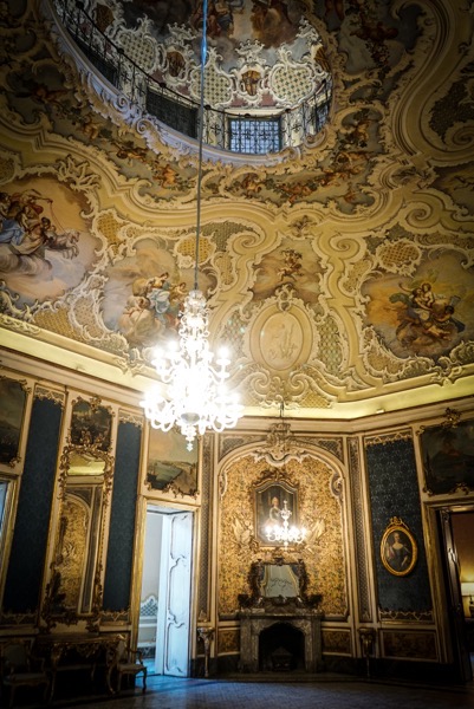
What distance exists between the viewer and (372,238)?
10914 mm

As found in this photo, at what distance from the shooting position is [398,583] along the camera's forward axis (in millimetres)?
10750

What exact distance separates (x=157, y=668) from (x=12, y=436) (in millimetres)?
5383

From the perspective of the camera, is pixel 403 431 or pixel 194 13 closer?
pixel 194 13

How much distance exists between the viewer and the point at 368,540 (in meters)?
11.4

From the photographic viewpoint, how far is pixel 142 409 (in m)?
11.1

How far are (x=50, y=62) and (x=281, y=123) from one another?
4516mm

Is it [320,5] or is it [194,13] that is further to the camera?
[194,13]

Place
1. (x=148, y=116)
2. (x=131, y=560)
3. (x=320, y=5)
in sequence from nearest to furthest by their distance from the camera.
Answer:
1. (x=320, y=5)
2. (x=148, y=116)
3. (x=131, y=560)

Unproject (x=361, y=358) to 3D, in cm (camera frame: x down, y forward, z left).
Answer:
(9, 1242, -274)

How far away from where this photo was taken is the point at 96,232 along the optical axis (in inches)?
394

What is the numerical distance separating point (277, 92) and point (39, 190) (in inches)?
185

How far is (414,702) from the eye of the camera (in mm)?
7996

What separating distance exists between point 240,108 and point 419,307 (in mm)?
5224

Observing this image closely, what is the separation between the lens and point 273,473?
1207 cm

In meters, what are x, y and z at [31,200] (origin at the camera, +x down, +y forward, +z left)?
(-2.51, 9.15, 3.35)

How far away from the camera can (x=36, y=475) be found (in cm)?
900

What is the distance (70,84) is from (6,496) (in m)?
6.02

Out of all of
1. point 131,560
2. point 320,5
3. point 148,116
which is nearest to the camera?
point 320,5

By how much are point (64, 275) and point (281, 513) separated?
642cm

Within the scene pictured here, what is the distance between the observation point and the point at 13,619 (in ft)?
26.7

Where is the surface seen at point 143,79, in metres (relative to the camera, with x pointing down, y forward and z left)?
(-4.64, 9.49, 1.58)
